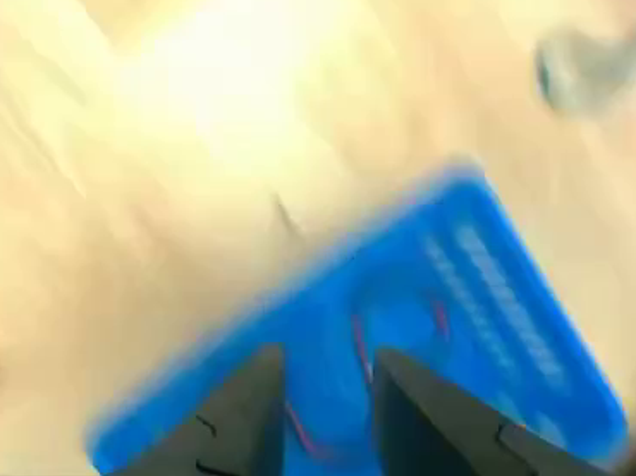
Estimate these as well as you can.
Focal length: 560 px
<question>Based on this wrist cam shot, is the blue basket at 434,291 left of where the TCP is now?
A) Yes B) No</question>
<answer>B) No</answer>
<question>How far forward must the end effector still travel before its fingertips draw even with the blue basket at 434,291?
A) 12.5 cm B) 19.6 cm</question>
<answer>A) 12.5 cm</answer>
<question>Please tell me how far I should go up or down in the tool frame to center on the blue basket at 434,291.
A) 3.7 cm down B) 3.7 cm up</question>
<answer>A) 3.7 cm down</answer>
